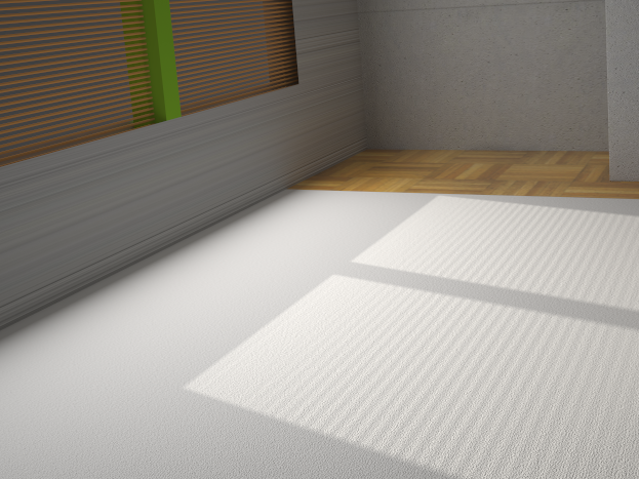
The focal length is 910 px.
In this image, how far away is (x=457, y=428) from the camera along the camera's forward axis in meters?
2.74

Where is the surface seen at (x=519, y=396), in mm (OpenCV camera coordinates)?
(632, 493, 2893)

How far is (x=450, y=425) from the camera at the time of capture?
276 cm

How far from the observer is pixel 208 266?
4.53 metres

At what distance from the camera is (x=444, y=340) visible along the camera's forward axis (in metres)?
3.38

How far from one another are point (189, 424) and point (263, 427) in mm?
242

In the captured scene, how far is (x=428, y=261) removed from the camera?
4.30 meters

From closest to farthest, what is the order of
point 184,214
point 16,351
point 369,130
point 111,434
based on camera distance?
point 111,434, point 16,351, point 184,214, point 369,130

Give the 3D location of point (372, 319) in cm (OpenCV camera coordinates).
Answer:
(21, 31, 365)

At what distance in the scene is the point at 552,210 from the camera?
4977 mm

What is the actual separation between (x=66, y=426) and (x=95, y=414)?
0.10m

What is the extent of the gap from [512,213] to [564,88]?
186cm

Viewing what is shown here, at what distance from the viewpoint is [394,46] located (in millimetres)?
6899

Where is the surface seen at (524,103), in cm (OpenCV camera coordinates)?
(152, -101, 658)

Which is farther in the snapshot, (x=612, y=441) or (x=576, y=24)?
(x=576, y=24)

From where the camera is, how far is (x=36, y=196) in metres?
4.03

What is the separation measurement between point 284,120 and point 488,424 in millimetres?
3586

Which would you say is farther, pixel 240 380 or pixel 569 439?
pixel 240 380

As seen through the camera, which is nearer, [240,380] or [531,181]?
[240,380]

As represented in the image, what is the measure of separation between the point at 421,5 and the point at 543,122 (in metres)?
1.28

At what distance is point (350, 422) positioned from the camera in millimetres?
2843

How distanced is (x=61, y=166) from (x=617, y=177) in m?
3.29

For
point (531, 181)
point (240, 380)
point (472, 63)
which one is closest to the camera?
point (240, 380)
